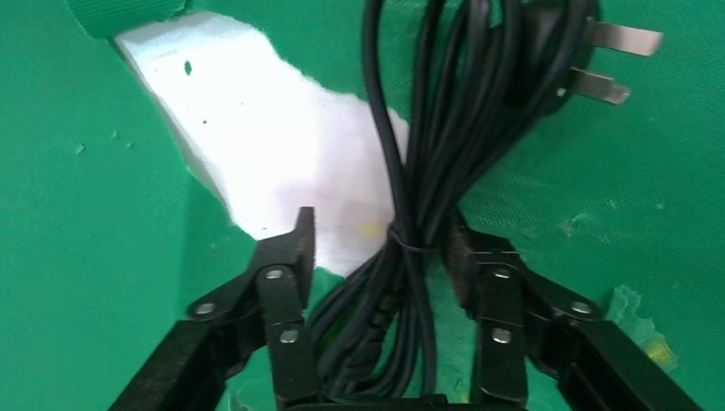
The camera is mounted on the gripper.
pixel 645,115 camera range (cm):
14.5
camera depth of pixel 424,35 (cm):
13.8
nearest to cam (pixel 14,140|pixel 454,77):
pixel 454,77
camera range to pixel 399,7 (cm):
14.8
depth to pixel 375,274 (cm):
16.0
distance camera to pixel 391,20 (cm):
14.9
